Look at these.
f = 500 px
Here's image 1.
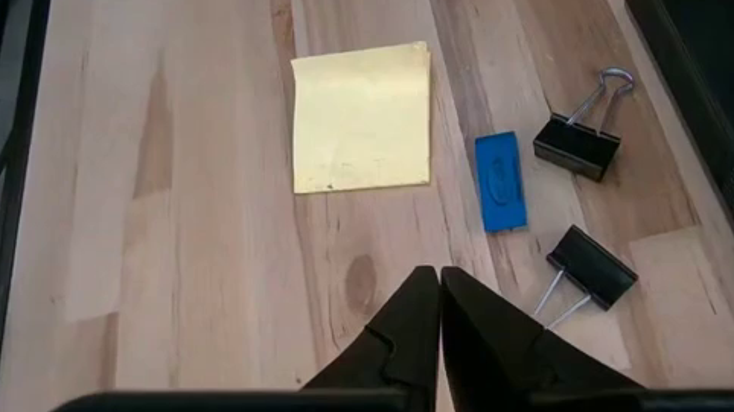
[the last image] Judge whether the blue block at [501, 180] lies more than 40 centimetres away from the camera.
Nope.
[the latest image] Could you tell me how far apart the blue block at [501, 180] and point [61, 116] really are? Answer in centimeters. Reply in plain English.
They're about 33.1 centimetres apart.
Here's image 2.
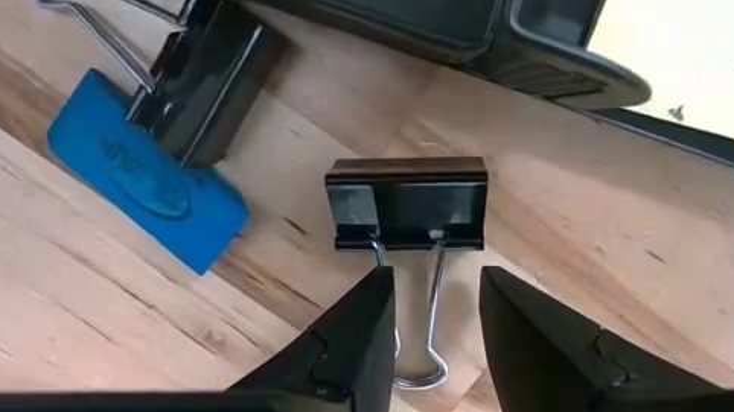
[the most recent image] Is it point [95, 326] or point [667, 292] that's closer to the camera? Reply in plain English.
Point [667, 292] is nearer the lens.
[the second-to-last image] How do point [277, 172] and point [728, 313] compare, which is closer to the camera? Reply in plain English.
That's point [728, 313].
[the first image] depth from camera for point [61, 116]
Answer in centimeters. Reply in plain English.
The depth is 37.7 centimetres.
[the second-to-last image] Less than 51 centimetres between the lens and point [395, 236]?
Yep.
